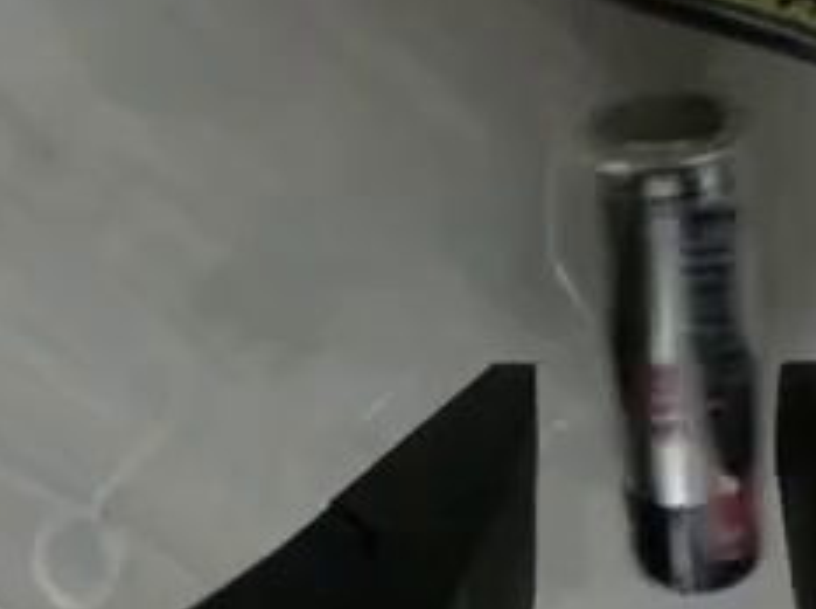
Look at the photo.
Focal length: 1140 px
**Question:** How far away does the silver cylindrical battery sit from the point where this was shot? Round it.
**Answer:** 0.09 meters.

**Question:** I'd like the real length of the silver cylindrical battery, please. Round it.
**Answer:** 0.04 meters.

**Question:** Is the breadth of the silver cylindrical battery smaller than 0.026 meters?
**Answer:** Yep.

